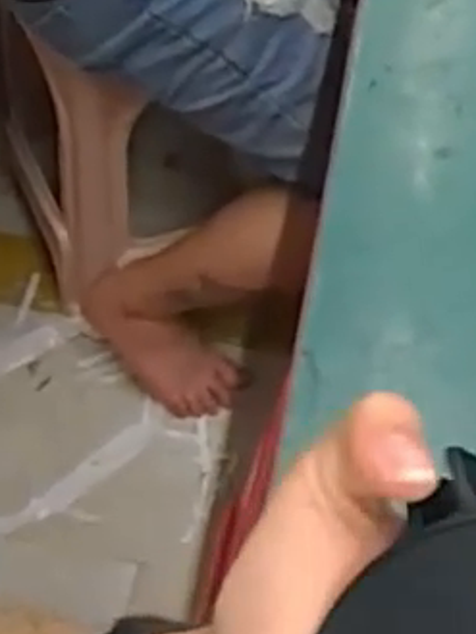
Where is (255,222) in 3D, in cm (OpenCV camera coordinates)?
(1.8, -9.7, 115.1)

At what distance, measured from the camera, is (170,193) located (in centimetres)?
164.8

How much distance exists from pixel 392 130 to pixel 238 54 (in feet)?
1.179

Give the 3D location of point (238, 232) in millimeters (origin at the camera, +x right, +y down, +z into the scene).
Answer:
(0, -88, 1163)

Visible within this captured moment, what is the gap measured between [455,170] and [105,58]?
0.485 metres

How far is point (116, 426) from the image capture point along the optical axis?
1379 millimetres

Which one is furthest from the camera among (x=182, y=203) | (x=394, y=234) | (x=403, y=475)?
(x=182, y=203)

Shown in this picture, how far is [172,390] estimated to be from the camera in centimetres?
136.1

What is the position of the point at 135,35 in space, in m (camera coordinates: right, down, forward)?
(-0.094, -0.260, 1.013)

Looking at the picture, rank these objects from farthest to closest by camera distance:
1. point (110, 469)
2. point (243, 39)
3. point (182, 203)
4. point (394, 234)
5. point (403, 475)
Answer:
point (182, 203) → point (110, 469) → point (243, 39) → point (394, 234) → point (403, 475)

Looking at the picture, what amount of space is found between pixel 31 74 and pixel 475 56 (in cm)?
75.0

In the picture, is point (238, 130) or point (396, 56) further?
point (238, 130)

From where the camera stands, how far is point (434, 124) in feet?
2.213

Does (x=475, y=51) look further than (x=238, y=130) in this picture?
No

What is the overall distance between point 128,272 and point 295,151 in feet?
1.059

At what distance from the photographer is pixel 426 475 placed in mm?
254

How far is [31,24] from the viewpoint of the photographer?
1.048 meters

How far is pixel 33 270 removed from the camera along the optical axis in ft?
4.821

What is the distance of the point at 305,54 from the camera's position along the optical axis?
101.0cm

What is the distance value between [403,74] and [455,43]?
0.144ft

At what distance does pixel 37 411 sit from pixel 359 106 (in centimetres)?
80.5

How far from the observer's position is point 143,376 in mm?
1366

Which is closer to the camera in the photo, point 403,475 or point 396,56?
point 403,475
